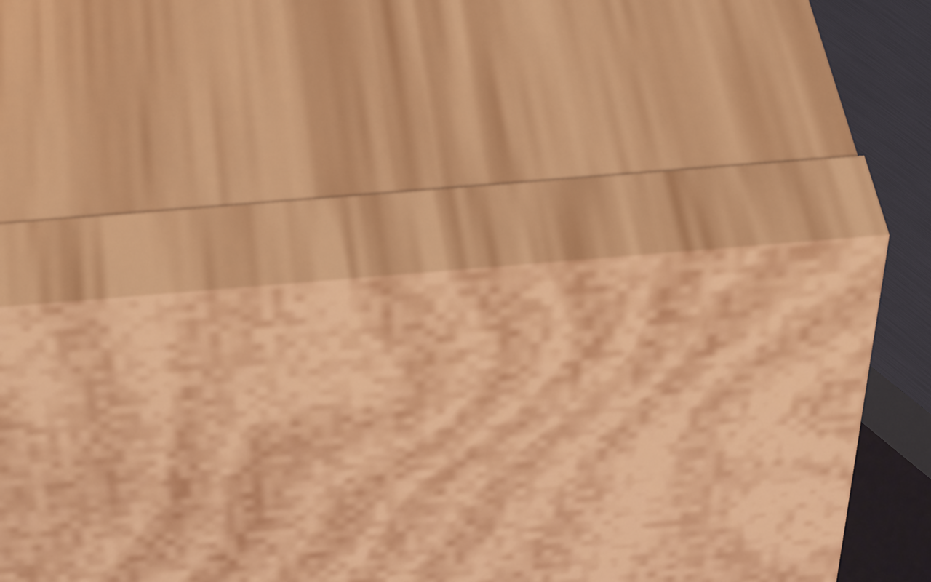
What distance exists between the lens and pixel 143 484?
0.31 metres

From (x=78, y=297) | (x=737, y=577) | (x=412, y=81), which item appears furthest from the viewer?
(x=737, y=577)

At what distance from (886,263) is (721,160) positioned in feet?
6.15

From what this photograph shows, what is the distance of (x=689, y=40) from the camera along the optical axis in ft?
1.05

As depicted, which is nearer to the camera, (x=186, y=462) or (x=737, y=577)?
(x=186, y=462)

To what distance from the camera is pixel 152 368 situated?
298 mm

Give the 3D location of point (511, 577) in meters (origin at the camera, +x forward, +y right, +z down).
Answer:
(0.329, 0.005, 0.032)

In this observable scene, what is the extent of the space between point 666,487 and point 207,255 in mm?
61

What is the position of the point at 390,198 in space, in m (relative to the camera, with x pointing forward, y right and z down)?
(0.300, -0.008, -0.009)

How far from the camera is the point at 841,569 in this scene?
1002mm

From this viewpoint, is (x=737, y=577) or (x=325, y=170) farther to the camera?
(x=737, y=577)

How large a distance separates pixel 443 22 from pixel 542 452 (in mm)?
49

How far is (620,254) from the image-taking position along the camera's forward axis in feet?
0.97

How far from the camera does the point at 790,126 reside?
309 mm

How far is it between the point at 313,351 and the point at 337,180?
18 millimetres

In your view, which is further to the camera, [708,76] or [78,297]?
[708,76]

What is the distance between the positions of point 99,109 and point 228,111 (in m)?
0.01

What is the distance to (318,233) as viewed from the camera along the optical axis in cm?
29.7

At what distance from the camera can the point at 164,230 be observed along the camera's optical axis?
0.974 feet

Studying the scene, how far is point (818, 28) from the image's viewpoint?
2.35 meters

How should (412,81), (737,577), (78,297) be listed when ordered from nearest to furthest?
(78,297) < (412,81) < (737,577)

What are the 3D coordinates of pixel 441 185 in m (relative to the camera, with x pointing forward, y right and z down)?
(0.303, -0.003, -0.011)
